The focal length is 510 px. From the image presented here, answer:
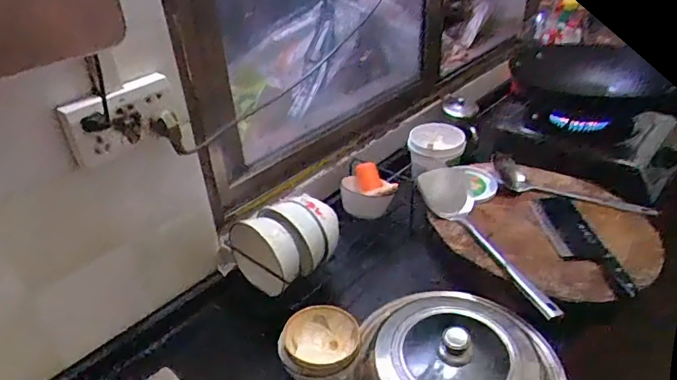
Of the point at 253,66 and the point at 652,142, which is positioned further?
the point at 253,66

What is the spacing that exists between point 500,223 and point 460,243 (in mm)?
104

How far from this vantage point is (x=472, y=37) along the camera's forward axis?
67.94 inches

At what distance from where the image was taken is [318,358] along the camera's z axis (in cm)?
79.1

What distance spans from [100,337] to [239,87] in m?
0.850

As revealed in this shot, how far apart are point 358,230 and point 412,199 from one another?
12.3 cm

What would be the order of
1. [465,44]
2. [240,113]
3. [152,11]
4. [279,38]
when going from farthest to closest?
[465,44] > [240,113] > [279,38] > [152,11]

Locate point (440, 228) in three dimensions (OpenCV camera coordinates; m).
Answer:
(0.189, 0.071, 0.938)

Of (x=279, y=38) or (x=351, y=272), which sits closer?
(x=351, y=272)

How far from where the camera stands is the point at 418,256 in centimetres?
97.0

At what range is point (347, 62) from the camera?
1367 mm

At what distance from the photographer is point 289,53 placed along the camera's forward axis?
1.396m

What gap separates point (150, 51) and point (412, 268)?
592mm

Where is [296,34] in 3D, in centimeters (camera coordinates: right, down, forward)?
(-10.6, -39.7, 129.3)

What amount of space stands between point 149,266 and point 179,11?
0.426 m

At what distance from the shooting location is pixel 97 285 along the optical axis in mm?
794

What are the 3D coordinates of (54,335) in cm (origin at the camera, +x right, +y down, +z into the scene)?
(-42.2, 21.7, 75.3)

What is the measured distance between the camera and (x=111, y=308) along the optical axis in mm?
815

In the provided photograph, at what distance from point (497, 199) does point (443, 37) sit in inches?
31.76

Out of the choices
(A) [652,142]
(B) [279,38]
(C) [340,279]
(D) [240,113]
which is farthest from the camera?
(D) [240,113]

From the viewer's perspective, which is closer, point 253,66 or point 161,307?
point 161,307

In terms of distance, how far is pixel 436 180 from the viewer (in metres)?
1.024

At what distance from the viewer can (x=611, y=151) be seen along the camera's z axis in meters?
1.154
